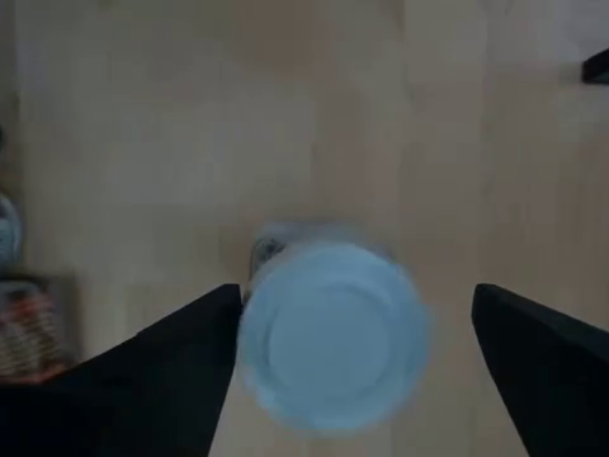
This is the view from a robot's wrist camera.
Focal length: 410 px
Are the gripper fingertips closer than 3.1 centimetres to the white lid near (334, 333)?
yes
